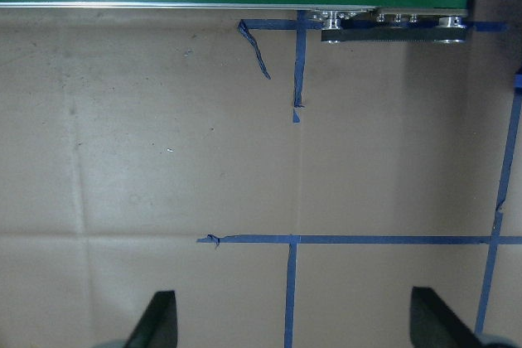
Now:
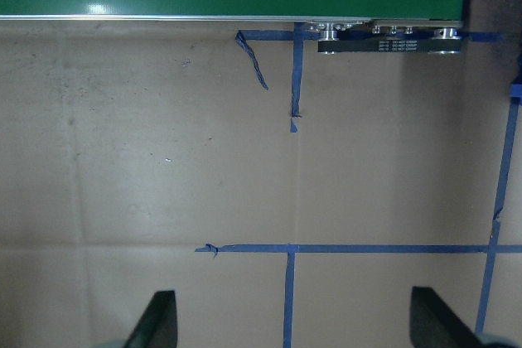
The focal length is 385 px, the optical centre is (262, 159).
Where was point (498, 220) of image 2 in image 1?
[500, 211]
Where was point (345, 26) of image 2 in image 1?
[348, 15]
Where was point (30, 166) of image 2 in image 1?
[31, 156]
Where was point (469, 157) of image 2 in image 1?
[472, 148]
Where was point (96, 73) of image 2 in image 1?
[97, 62]
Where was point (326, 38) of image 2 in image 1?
[330, 27]
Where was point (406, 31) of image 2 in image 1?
[410, 19]
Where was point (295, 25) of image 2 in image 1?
[298, 13]
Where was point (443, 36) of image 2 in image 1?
[448, 25]
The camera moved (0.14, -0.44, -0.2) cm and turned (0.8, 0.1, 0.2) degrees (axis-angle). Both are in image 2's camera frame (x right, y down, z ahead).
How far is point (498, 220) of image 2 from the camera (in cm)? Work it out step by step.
Match in image 1: (500, 211)
Lens distortion: small
Corrected for the turn = (500, 211) rotated by (-0.8, -0.1, -0.2) degrees = (500, 216)
Parallax in y = 216 - 220 = -4 px, too small to triangulate
Depth ≈ 44.5 cm
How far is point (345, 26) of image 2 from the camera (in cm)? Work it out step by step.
Match in image 1: (348, 15)
Lens distortion: small
Corrected for the turn = (348, 15) rotated by (-0.8, -0.1, -0.2) degrees = (346, 21)
Parallax in y = 21 - 26 = -5 px, too small to triangulate
Depth ≈ 35.4 cm
